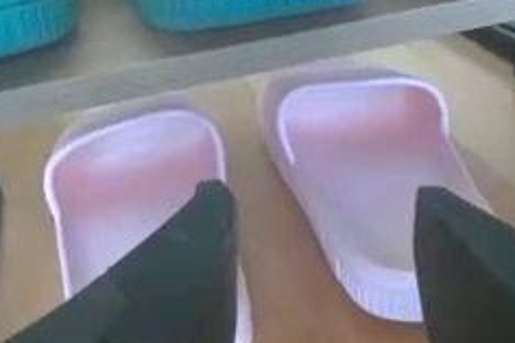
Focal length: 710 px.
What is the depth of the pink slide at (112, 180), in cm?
36.7
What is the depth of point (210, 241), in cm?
8.5
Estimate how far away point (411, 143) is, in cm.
41.8
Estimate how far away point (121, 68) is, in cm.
22.9
